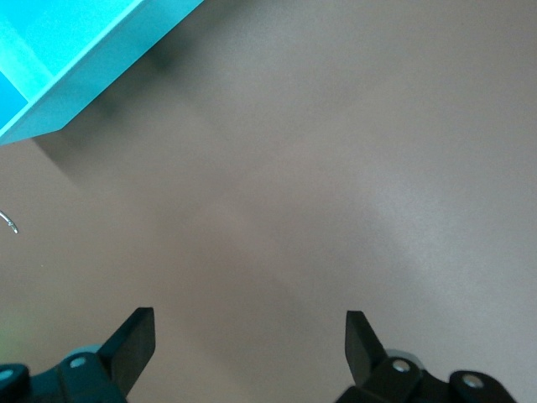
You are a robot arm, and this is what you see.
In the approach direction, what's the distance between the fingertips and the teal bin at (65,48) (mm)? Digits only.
182

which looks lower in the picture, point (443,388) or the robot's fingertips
point (443,388)

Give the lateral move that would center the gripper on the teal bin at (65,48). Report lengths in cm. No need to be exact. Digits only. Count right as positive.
-20

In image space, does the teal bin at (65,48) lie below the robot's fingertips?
no

